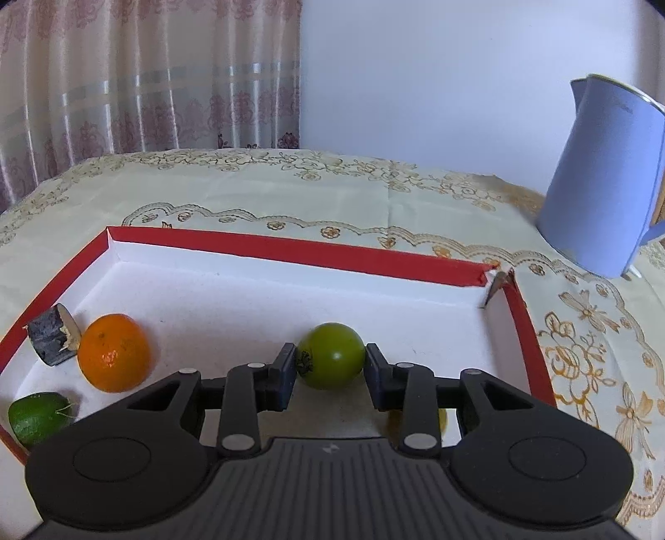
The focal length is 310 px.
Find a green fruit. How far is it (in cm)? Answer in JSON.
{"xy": [331, 353], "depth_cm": 12.3}
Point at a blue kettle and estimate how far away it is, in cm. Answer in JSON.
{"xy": [589, 214], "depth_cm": 25.2}
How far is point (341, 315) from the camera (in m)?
0.196
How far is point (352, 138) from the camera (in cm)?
104.6
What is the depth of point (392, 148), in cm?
98.7
